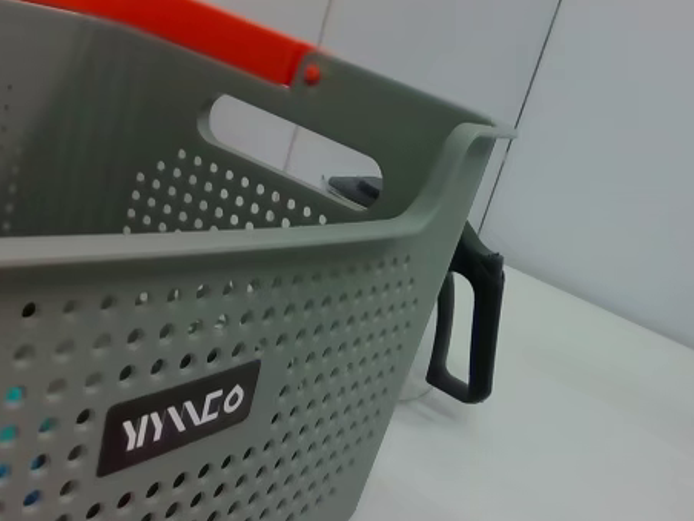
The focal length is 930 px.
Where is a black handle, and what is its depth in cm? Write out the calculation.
Location: (481, 266)
Edge pixels: (457, 398), (479, 240)
Size in the image = sqrt((479 - 457)^2 + (398 - 240)^2) = 160 px
Physical size: about 9.8 cm
Distance = focal length * physical size / size in the image = 930 * 9.8 / 160 = 57.0 cm
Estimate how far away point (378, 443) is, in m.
0.410
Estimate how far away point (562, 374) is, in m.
0.749
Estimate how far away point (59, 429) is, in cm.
22.6
